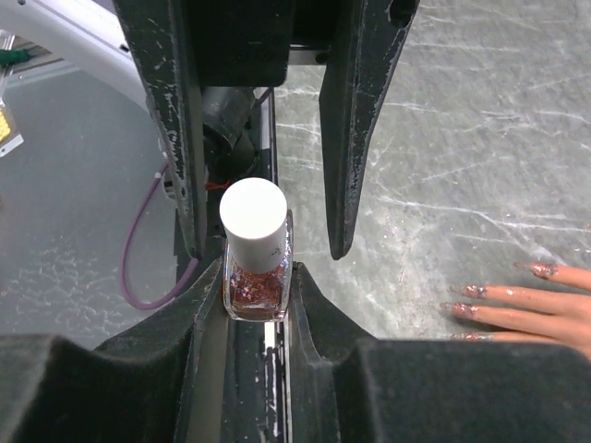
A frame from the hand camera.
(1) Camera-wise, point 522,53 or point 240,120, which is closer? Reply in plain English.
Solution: Point 240,120 is nearer.
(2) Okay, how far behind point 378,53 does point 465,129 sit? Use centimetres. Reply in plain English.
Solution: Roughly 35.4cm.
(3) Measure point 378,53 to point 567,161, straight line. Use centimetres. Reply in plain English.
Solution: It's about 41.0cm.
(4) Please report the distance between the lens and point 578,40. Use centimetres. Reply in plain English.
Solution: It's 49.3cm away.
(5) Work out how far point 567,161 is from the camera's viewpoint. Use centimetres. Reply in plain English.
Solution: Roughly 43.6cm.
